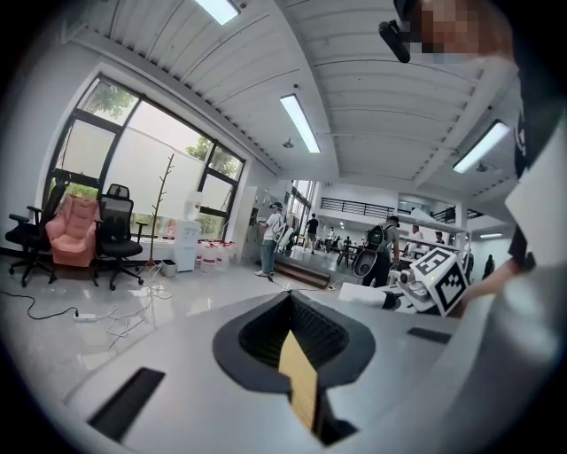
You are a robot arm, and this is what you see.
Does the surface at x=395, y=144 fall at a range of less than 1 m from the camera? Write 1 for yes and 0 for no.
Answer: 0
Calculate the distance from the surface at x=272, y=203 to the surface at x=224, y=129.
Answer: About 2.0 m.
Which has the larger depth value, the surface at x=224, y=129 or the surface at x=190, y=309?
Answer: It would be the surface at x=224, y=129.
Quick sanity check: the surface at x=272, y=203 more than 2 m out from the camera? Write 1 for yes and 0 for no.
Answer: 1
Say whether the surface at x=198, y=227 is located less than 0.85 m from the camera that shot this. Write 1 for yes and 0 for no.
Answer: 0
